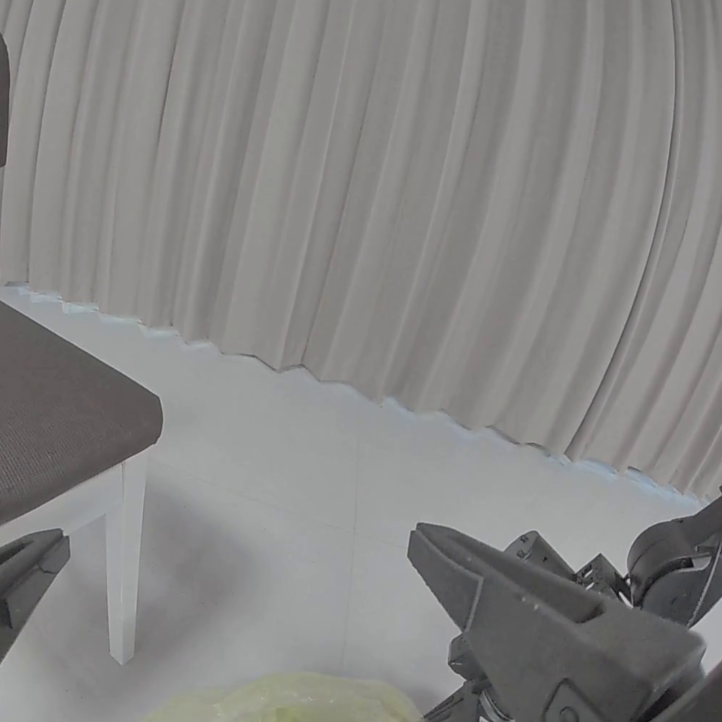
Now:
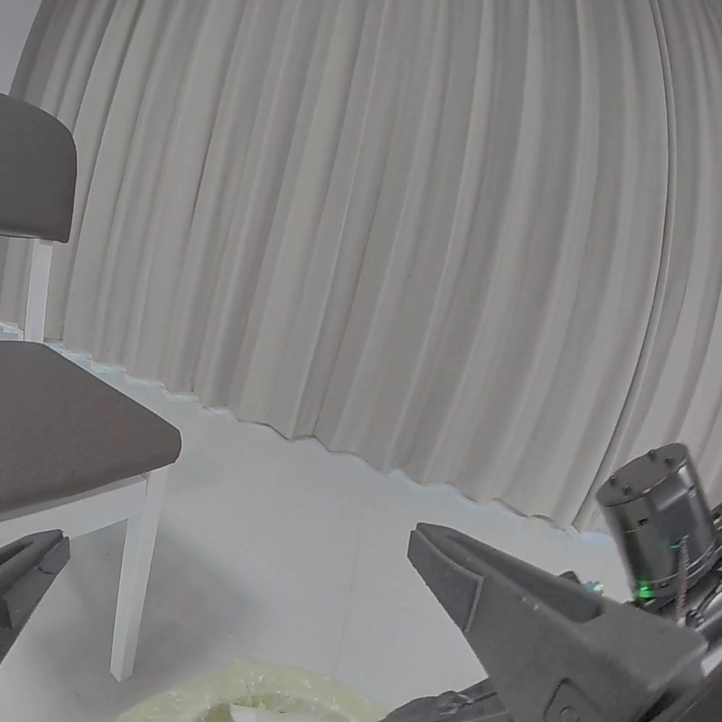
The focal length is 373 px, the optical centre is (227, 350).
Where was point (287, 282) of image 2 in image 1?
[267, 202]
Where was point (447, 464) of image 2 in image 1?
[441, 390]
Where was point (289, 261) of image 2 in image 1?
[269, 179]
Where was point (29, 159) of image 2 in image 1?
out of view
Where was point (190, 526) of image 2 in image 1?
[180, 477]
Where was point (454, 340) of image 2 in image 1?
[448, 262]
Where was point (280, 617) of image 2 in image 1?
[283, 569]
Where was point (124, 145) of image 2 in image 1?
[78, 63]
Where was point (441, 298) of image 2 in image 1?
[436, 218]
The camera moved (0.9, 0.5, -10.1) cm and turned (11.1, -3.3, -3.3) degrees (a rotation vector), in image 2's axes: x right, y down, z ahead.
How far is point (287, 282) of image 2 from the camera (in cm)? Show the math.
Match in image 1: (267, 202)
Lens distortion: small
Corrected for the turn = (267, 202) rotated by (-11.1, 3.3, 3.3) degrees = (292, 283)
Parallax in x = 292 − 287 = 5 px, too small to triangulate
Depth ≈ 144.9 cm
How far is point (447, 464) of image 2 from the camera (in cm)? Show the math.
Match in image 1: (441, 390)
Lens distortion: too large to triangulate
Depth ≈ 128.2 cm
